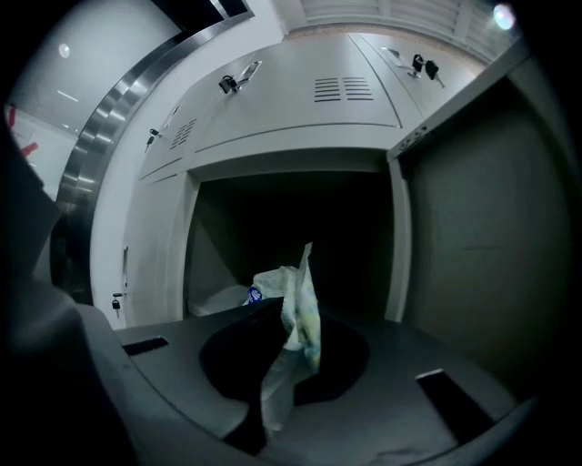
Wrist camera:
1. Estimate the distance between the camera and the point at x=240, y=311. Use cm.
~7.8 cm.
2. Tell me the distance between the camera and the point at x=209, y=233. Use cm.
~23.9 cm.
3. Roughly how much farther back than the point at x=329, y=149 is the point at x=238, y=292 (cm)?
~19.5 cm.
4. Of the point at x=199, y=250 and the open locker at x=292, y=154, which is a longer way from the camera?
The point at x=199, y=250.
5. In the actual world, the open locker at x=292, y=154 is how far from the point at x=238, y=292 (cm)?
~31.1 cm.
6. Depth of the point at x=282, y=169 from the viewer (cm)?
~13.7 cm.
